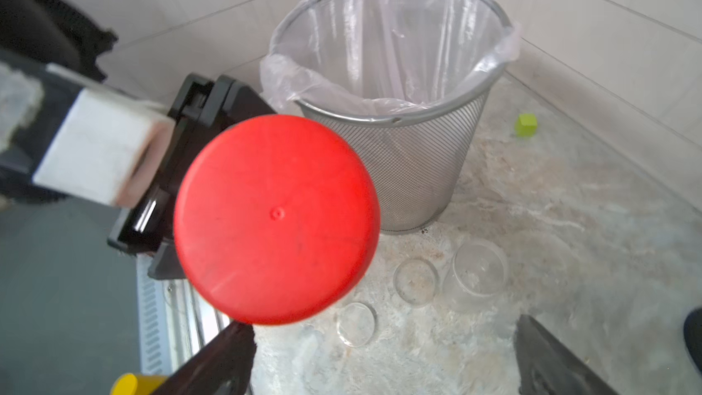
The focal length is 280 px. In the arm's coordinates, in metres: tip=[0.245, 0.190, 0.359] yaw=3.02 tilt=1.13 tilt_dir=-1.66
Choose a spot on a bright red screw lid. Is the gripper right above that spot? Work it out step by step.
Bright red screw lid: pixel (276, 219)
Going straight down, the gripper lands at: (395, 384)
Gap right in the picture ≈ -0.030 m
Gap up in the picture ≈ 0.022 m
Picture right, in the arm's axes = (cos(yaw), sin(yaw)) = (cos(3.02), sin(3.02)) = (-0.993, 0.121)
Picture up, in the arm's axes = (-sin(yaw), cos(yaw)) = (-0.121, -0.993)
Move = gap right × picture right + gap up × picture up = -0.030 × (-0.993, 0.121) + 0.022 × (-0.121, -0.993) = (0.027, -0.025) m
New position = tip + move = (0.245, 0.190) + (0.027, -0.025) = (0.272, 0.165) m
Length of the move = √(0.027² + (-0.025)²) = 0.037 m
Lined up (within 0.02 m)? 0.037 ≥ 0.02, so no
